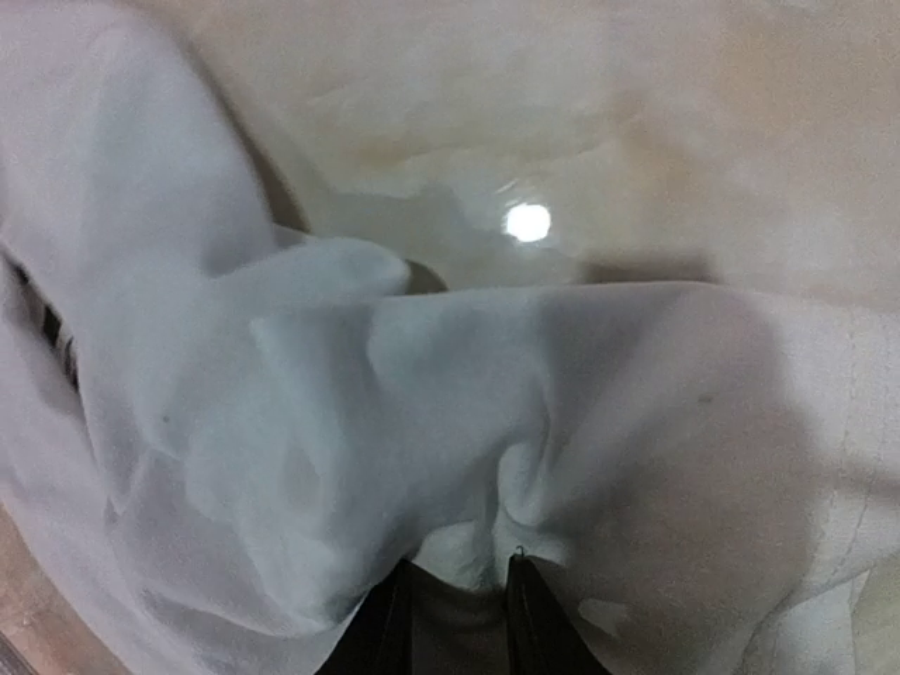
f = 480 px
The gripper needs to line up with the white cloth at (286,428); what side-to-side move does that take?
0.038 meters to the left
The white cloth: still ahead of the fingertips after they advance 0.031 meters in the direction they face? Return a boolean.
False
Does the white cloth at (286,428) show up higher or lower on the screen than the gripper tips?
Higher
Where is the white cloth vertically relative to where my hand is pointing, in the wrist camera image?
0.027 meters up
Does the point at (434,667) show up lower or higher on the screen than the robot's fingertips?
Lower
